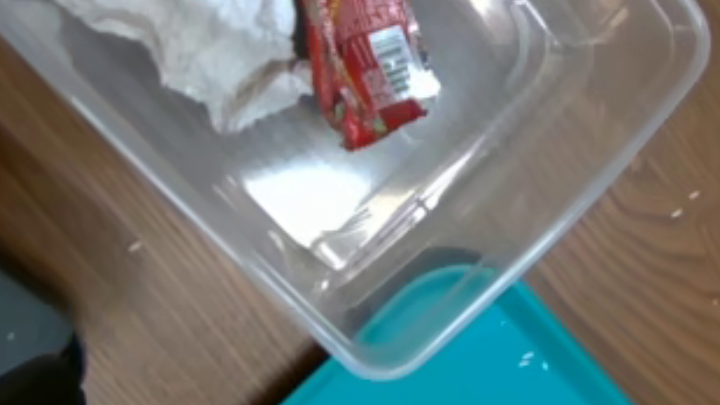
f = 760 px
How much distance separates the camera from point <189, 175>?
roughly 13.4 in
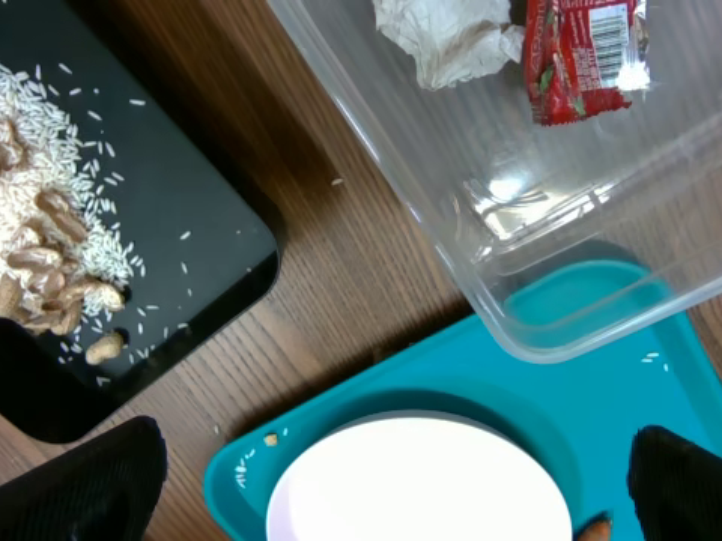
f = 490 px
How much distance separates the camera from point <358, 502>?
roughly 12.3 in
